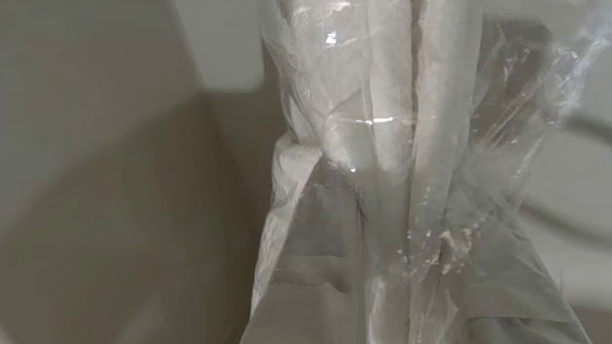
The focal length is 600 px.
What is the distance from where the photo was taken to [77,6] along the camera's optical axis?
239mm

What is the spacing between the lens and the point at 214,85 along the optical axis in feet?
0.992

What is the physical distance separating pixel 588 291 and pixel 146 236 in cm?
20.6

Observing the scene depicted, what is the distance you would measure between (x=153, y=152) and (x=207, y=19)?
2.63 inches

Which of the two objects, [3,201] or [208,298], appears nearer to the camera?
[3,201]

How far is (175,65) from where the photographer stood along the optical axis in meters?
0.289

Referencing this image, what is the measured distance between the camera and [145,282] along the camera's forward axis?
269 mm

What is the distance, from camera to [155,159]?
276 mm

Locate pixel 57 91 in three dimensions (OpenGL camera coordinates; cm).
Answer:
(-9.3, 3.0, -23.0)

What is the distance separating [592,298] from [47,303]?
0.236 m

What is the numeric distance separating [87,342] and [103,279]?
2.6 centimetres

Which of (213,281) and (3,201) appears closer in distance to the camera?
(3,201)

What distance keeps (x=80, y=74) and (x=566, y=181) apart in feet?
0.671

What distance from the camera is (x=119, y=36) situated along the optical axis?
0.259 meters

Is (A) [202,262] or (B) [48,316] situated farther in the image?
(A) [202,262]

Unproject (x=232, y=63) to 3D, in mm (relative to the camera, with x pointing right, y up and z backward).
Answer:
(-35, 52, -292)

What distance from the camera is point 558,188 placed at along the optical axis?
25.3cm

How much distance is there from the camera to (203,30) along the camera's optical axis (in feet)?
0.945

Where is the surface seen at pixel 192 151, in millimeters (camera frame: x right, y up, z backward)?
(-56, 10, -300)

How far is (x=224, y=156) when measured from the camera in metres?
0.323

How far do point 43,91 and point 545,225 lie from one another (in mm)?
215
